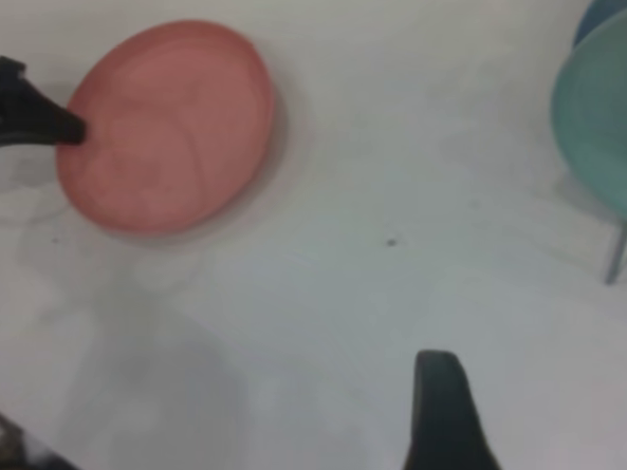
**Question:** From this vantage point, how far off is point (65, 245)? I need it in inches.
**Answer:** approximately 21.6 inches

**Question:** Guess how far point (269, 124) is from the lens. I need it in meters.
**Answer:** approximately 0.514 meters

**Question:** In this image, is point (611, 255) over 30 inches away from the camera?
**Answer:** nope

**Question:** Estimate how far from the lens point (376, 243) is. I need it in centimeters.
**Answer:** approximately 46.7 centimeters

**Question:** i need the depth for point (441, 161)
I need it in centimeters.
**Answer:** approximately 48.4 centimeters

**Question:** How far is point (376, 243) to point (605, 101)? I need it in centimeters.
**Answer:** approximately 17.5 centimeters

